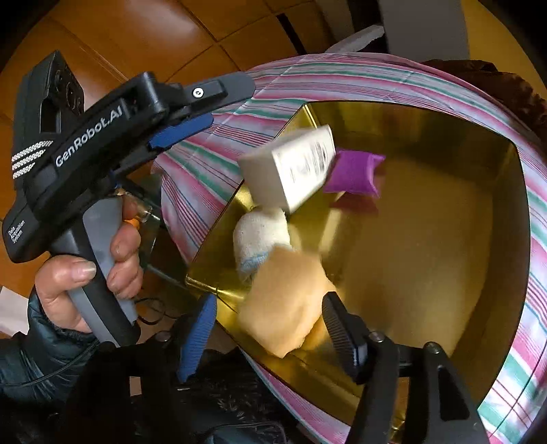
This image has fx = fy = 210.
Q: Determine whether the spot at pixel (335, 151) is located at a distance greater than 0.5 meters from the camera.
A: nope
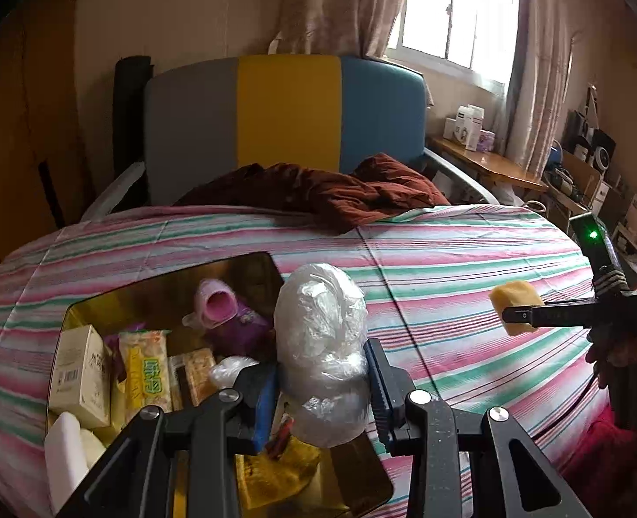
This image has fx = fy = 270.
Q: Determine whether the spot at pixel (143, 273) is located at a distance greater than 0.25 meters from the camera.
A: yep
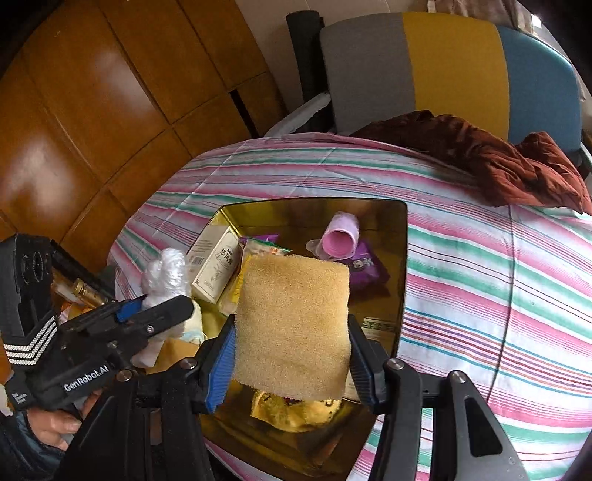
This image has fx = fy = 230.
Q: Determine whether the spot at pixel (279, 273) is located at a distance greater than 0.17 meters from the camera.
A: nope
